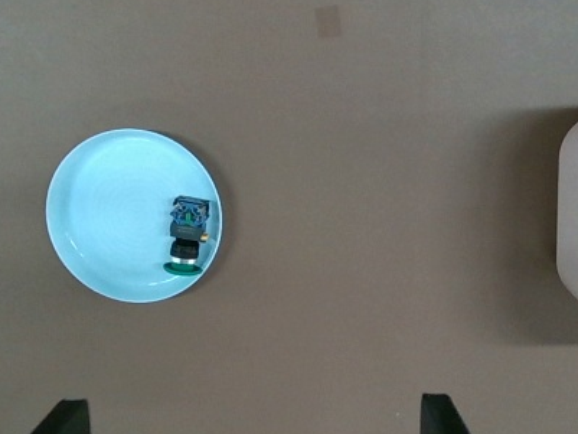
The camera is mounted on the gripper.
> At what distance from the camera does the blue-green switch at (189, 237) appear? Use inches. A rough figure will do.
22
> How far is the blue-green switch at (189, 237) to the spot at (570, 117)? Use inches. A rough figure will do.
16
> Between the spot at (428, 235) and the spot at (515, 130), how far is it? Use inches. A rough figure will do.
5
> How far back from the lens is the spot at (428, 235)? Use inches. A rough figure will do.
23
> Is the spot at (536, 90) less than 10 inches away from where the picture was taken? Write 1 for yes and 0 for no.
0
